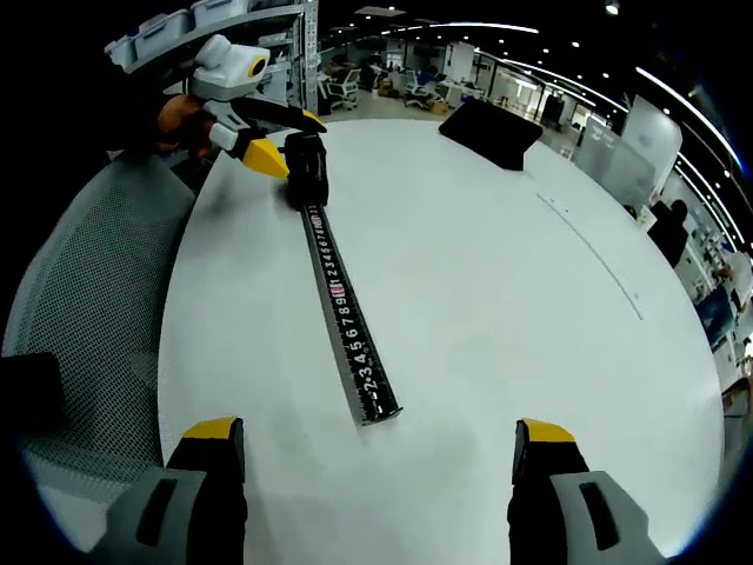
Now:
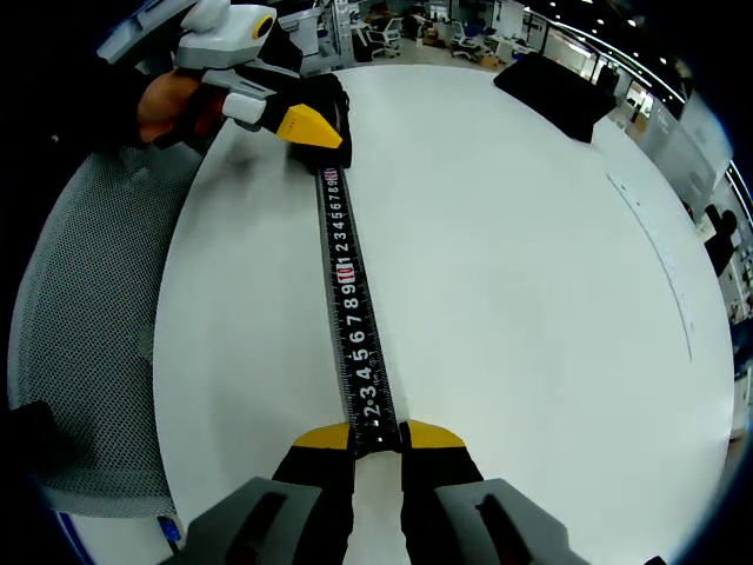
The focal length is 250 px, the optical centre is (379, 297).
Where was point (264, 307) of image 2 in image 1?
[265, 304]
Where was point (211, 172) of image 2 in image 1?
[207, 204]
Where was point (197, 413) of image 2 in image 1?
[200, 397]
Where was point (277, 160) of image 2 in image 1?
[265, 197]
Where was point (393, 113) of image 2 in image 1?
[357, 163]
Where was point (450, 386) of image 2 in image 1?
[417, 348]
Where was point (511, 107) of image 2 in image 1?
[454, 150]
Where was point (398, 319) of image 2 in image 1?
[371, 305]
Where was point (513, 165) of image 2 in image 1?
[453, 196]
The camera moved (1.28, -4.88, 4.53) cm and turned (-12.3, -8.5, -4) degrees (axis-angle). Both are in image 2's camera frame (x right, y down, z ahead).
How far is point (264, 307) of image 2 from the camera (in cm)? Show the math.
Match in image 1: (265, 304)
Lens distortion: too large to triangulate
Depth ≈ 15.5 cm
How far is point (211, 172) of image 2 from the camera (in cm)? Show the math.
Match in image 1: (207, 204)
Lens distortion: too large to triangulate
Depth ≈ 23.3 cm
